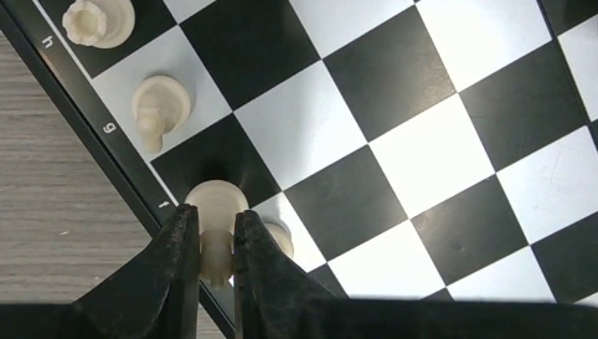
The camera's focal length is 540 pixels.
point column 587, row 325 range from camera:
37 mm
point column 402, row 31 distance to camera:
166 mm
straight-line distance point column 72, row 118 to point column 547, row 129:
152 mm
